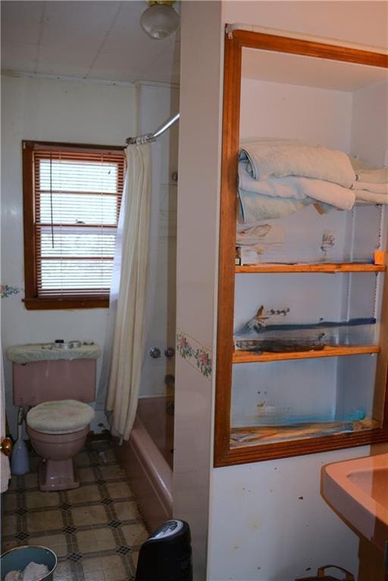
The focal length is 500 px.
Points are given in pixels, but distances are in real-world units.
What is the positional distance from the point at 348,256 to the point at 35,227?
2.12 metres

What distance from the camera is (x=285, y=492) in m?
1.79

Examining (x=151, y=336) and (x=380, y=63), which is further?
(x=151, y=336)

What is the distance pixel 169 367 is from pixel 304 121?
2075mm

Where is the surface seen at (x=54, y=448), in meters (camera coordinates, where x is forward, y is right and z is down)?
(2.86, -0.80, 0.91)

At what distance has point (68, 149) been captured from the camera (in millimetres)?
3312

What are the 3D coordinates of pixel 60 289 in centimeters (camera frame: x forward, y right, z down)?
(341, -92, -1)

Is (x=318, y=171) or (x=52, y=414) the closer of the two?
(x=318, y=171)

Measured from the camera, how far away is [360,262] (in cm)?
201

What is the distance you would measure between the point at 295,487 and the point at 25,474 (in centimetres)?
198

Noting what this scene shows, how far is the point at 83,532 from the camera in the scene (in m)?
2.52

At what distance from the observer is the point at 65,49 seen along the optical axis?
2742 mm

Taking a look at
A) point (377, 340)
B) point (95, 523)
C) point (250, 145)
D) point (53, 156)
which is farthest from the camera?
point (53, 156)

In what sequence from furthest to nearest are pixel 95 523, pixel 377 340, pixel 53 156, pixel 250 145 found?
1. pixel 53 156
2. pixel 95 523
3. pixel 377 340
4. pixel 250 145

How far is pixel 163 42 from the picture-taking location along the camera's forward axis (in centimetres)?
263

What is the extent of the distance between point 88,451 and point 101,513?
0.79m

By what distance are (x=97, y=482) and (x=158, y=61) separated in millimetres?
2558

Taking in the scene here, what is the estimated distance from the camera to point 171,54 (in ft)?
9.23

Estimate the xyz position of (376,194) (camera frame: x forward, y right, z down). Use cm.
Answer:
(177, 65, -34)

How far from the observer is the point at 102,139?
3.39 m

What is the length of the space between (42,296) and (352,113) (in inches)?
89.5

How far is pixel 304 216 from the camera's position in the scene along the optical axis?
1971 millimetres

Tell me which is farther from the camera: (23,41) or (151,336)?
(151,336)
